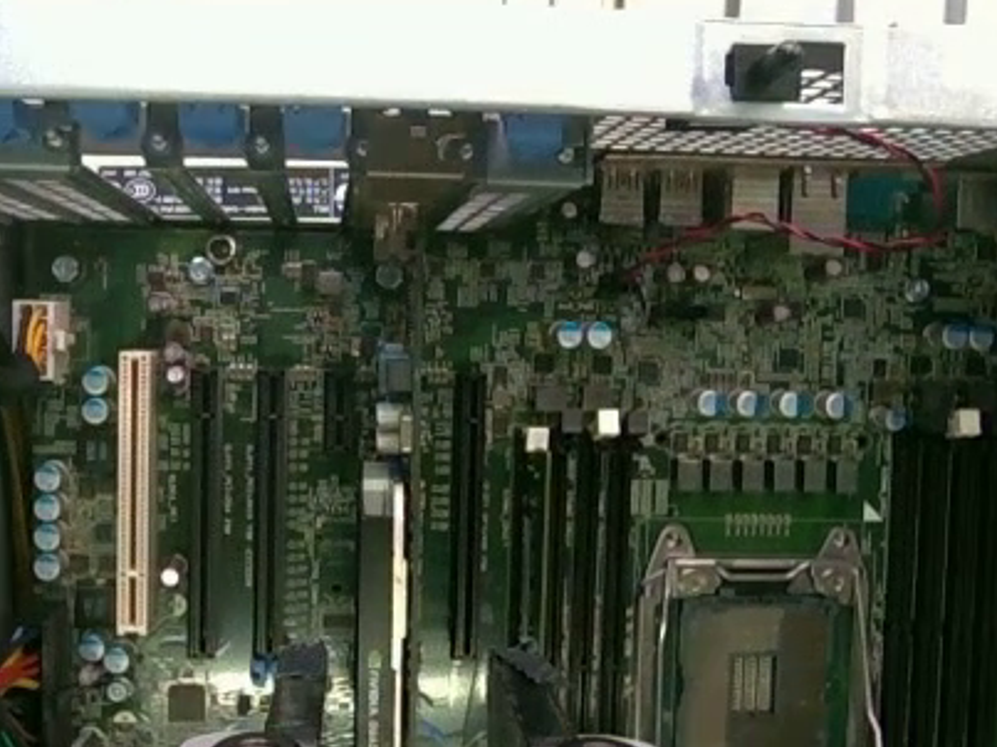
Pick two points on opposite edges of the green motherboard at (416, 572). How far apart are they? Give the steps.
Actual size ≈ 27.1 cm
Edges: (38, 585), (884, 556)
Size in pixels = √((884 − 38)² + (585 − 556)²) = 846 px
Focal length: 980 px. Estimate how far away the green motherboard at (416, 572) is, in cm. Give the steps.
Depth = focal length × actual size ÷ size in pixels = 980 × 27.1 ÷ 846 = 31.4 cm
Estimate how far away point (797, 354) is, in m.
0.310
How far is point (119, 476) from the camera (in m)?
0.289
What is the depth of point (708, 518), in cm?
31.2
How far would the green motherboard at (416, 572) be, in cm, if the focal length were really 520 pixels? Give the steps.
Depth = focal length × actual size ÷ size in pixels = 520 × 27.1 ÷ 846 = 16.7 cm
